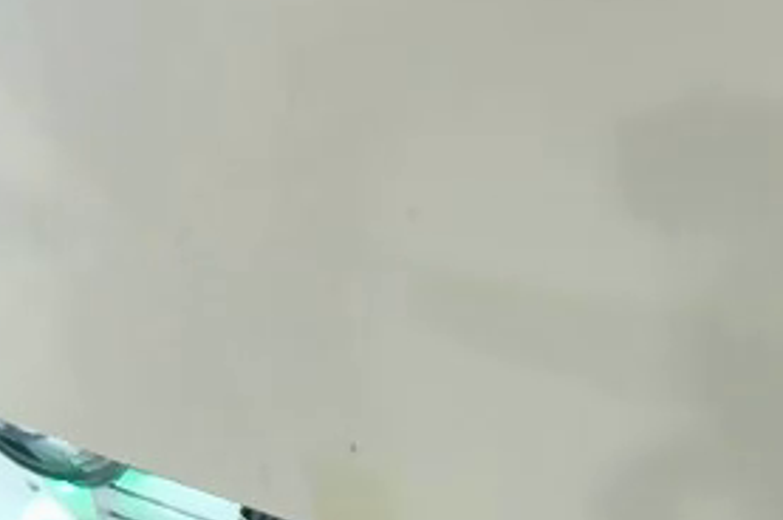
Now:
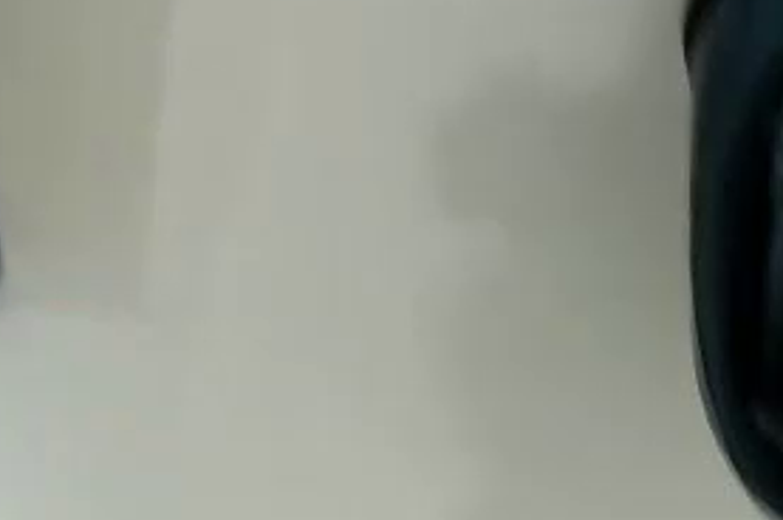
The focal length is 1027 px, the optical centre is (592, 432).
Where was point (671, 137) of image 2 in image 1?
out of view
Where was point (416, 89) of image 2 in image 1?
out of view
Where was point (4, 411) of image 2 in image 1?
out of view
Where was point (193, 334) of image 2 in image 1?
out of view
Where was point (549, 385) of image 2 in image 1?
out of view
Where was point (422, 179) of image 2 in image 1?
out of view
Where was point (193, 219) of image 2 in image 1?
out of view
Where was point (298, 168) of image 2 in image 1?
out of view
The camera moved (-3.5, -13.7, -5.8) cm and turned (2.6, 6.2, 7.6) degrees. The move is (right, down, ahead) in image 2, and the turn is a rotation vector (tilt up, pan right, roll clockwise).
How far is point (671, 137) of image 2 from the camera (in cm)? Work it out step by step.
Same point in image 1: out of view, so can't triangulate
Depth by eye ~ 25.3 cm
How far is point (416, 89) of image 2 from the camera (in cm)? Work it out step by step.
Same point in image 1: out of view, so can't triangulate
Depth by eye ~ 25.8 cm
